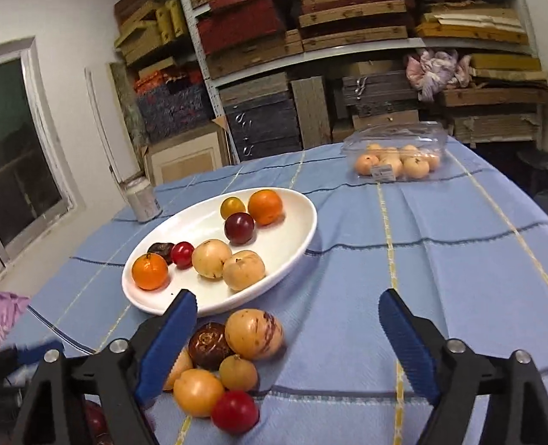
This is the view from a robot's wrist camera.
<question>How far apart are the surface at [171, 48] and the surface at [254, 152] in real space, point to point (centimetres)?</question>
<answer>96.9</answer>
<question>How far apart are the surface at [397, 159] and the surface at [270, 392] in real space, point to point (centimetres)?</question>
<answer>38.5</answer>
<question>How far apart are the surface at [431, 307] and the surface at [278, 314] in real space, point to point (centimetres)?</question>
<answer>13.6</answer>
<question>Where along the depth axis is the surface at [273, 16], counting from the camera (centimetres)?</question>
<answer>96.5</answer>
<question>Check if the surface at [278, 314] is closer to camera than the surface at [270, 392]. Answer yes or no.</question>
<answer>No</answer>
